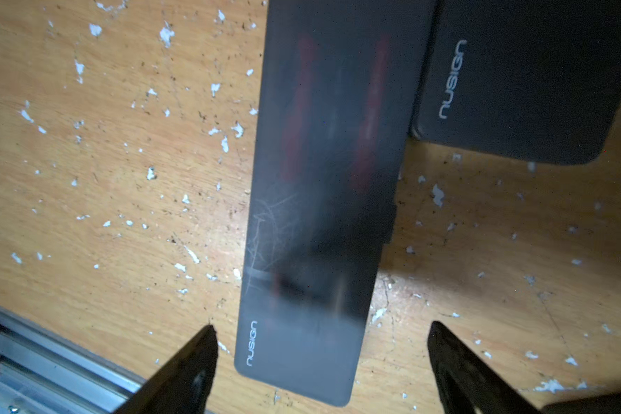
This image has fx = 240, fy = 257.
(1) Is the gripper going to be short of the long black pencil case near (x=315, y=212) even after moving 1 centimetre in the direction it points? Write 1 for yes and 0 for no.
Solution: 1
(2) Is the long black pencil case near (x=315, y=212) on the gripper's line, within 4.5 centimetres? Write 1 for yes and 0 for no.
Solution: 1
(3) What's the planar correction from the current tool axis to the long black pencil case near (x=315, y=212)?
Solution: left 0.6 centimetres; up 3.4 centimetres
